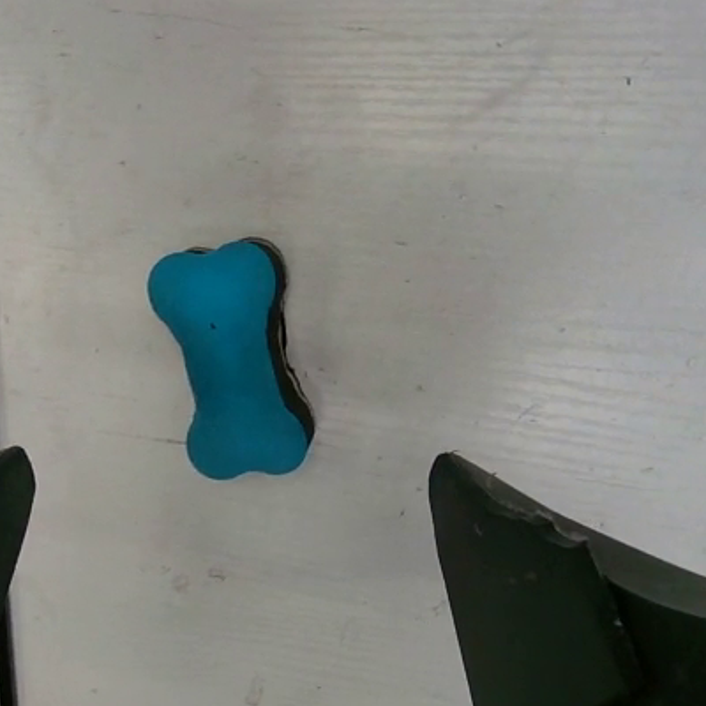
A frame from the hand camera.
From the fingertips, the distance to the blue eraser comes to 6.4 centimeters.
